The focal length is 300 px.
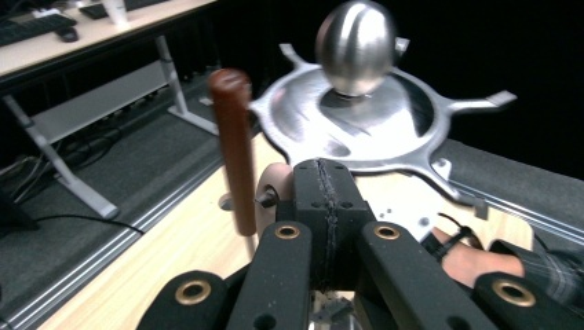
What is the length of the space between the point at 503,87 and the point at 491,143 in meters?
0.281

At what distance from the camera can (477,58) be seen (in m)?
1.176

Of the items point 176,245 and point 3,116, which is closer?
point 176,245

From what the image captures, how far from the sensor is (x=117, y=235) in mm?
1351

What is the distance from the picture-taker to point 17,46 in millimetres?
966

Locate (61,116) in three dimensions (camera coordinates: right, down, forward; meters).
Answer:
(-1.117, -0.238, 1.435)

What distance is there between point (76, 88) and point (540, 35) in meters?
2.071

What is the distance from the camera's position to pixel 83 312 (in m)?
0.451

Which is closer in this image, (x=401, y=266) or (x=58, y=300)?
(x=401, y=266)

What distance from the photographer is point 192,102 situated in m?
2.157

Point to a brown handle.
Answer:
(234, 150)

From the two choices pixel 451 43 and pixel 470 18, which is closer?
pixel 470 18

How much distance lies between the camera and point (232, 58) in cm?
161.9

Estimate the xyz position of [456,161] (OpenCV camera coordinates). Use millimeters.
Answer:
(876, -20, 1587)

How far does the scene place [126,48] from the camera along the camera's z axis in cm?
106.4

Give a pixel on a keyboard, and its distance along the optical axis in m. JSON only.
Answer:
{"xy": [42, 26], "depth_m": 1.056}

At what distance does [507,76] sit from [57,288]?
77.26 inches

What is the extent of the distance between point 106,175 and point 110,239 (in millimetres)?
454

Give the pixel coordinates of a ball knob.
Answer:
(357, 44)

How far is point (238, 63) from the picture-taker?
166.9cm
